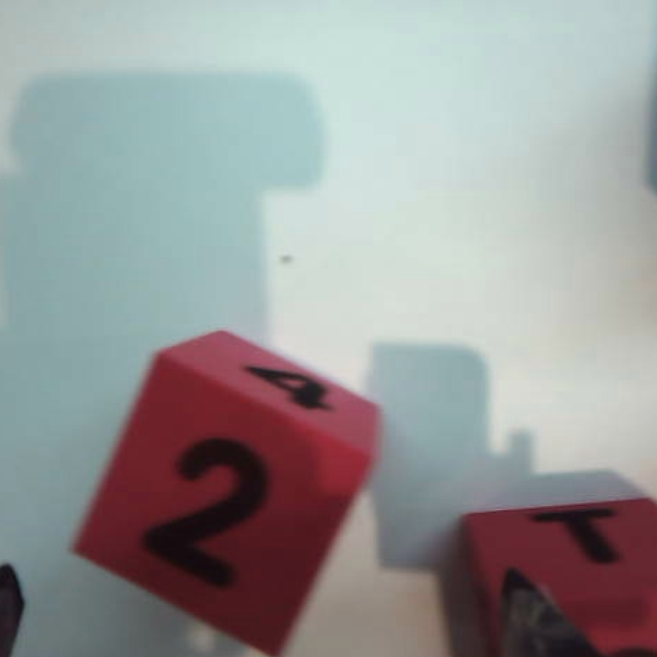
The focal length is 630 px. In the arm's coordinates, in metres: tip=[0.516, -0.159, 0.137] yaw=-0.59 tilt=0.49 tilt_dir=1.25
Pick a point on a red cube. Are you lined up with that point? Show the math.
Red cube: at (225, 491)
Where the gripper would land: (298, 514)
Error right in the picture: about -0.016 m
Error up in the picture: about 0.004 m
Picture right, in the arm's axes = (cos(yaw), sin(yaw)) = (cos(-0.59), sin(-0.59)) = (0.831, -0.556)
Picture up, in the arm's axes = (-sin(yaw), cos(yaw)) = (0.556, 0.831)
Move = error right * picture right + error up * picture up = -0.016 * (0.831, -0.556) + 0.004 * (0.556, 0.831) = (-0.011, 0.012) m
New position = tip + move = (0.516, -0.159) + (-0.011, 0.012) = (0.505, -0.147) m
Length of the move = sqrt((-0.011)^2 + 0.012^2) = 0.016 m
Lined up (within 0.02 m)? 0.016 < 0.02, so yes
